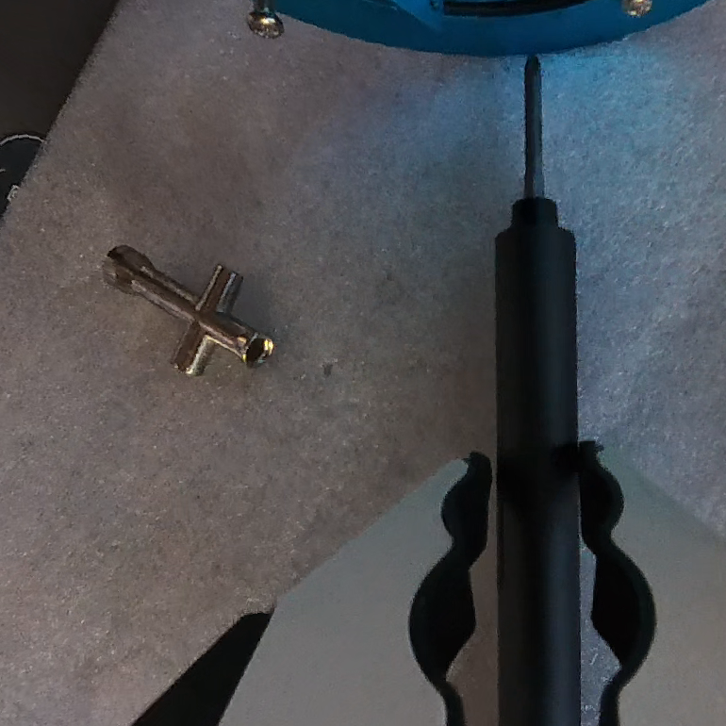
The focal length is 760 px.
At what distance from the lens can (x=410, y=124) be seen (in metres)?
0.192

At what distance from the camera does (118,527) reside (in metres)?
0.205

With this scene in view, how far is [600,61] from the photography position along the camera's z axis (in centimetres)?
17.4

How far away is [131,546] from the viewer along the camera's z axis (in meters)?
0.202

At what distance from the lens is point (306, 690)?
81mm

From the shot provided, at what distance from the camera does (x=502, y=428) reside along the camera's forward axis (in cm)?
14.4
